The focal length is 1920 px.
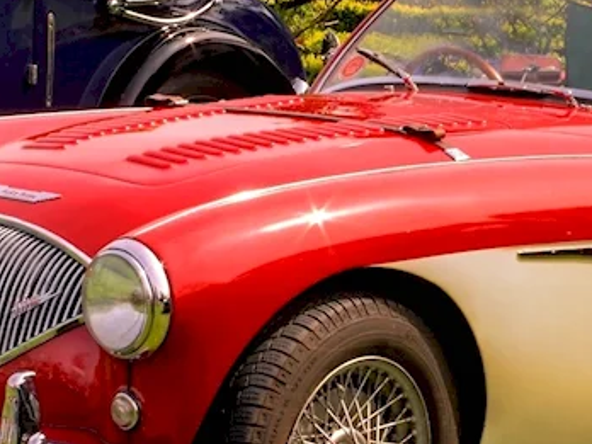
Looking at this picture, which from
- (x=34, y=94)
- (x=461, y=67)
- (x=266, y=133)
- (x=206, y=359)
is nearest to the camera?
(x=206, y=359)

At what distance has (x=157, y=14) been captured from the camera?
8.90 m

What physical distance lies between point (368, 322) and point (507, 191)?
595 mm

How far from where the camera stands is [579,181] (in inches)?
192

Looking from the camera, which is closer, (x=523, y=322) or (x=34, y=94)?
(x=523, y=322)

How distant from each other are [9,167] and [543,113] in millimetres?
1570

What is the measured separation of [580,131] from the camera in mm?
5265

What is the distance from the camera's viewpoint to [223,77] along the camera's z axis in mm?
9067

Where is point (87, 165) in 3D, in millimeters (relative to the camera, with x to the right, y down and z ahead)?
(-504, -136, 4701)

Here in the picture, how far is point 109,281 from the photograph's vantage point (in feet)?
13.6

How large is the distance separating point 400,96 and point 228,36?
3.29m

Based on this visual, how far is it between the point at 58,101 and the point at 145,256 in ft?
14.8

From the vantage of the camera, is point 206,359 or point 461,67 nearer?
point 206,359

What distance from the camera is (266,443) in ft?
13.8

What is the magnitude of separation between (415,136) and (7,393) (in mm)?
1348

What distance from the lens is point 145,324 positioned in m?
4.08

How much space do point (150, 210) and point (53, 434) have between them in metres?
0.54

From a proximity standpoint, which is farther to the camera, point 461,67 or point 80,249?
point 461,67

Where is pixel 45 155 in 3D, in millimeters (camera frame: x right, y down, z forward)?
(-628, -166, 4865)

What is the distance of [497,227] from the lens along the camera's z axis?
15.2 ft

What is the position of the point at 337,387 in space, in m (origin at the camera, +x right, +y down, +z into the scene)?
(0.10, 0.38, 4.40)

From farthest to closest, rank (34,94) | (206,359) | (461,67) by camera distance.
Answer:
1. (34,94)
2. (461,67)
3. (206,359)

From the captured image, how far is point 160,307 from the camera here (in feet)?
13.3
